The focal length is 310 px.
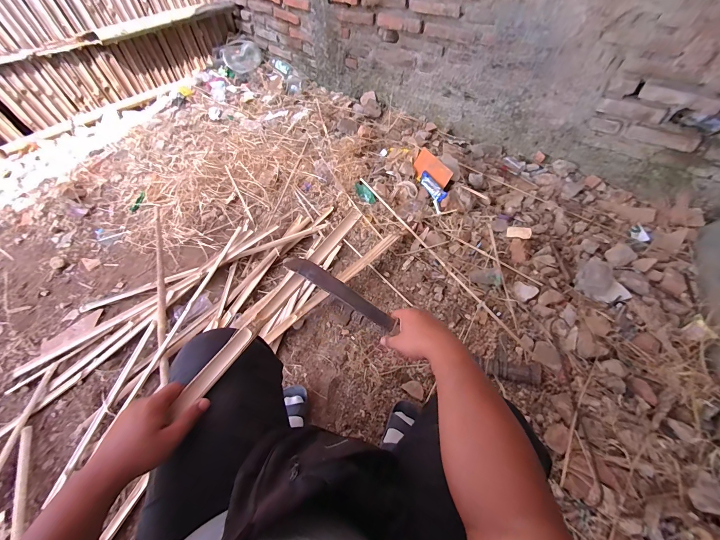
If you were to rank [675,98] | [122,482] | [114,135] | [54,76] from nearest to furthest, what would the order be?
[122,482] < [675,98] < [54,76] < [114,135]

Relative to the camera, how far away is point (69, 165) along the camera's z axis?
5.004ft

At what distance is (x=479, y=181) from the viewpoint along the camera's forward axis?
124.5cm

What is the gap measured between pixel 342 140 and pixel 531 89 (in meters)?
0.780

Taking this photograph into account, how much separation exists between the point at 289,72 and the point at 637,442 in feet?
7.089

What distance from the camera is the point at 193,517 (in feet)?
1.379

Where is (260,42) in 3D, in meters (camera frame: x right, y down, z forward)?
(-0.626, -1.429, 1.949)

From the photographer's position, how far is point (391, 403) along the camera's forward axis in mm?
849

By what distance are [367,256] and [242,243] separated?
45.4 centimetres

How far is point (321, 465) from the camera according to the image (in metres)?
0.353

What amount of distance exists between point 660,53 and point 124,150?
2.167 meters

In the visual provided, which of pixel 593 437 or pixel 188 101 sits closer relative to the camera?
pixel 593 437

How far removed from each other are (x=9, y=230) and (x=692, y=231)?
2.668 meters

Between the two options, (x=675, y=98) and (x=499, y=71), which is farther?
(x=499, y=71)

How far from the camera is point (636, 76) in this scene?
1.041 meters

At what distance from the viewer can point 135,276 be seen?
113.0 cm

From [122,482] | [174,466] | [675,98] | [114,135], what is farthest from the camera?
[114,135]

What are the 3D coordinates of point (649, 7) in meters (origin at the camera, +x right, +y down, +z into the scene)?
(0.865, -0.785, 0.925)

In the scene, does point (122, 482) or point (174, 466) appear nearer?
point (122, 482)

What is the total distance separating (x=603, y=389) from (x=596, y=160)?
0.925 meters

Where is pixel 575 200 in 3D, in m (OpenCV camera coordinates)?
(0.859, -0.276, 1.236)

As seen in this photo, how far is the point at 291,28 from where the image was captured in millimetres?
1695

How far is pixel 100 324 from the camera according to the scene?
3.222ft
